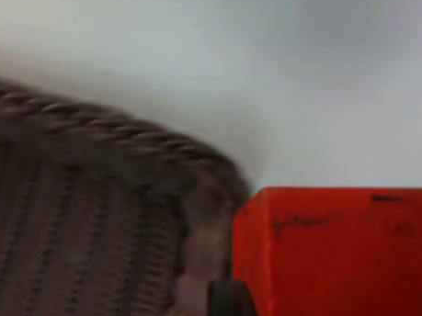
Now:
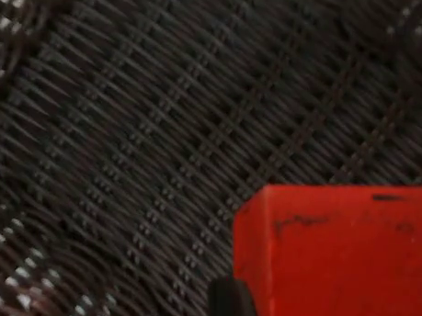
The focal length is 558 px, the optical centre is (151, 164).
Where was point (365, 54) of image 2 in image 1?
[4, 142]
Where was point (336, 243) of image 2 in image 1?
moved
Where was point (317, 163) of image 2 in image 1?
[2, 212]
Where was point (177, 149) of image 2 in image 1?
out of view
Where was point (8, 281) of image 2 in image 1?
out of view
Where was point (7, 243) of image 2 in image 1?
out of view
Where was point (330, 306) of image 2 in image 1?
moved
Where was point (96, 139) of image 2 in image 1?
out of view
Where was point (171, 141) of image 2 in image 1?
out of view
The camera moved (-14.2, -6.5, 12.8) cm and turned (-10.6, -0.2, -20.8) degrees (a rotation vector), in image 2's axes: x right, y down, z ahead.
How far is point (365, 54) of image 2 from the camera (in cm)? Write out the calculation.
Match in image 1: (4, 142)
Lens distortion: small
Without the rotation = (4, 142) rotated by (10.6, 0.2, 20.8) degrees = (38, -14)
Shift in x = 38 - 365 = -327 px
Pixels from centre = 38 - 151 = -113 px
Depth = (focal length · move right - pixels from centre · move ahead) / shift = (558 · (-14.2) - (-113) · 12.8) / (-327) = (-7923.6 - (-1446.4)) / (-327) = -6477.2 / (-327) = 19.8 cm
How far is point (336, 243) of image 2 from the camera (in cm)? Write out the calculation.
Match in image 1: it moved, so can't triangulate
Estimated depth ≈ 9.1 cm
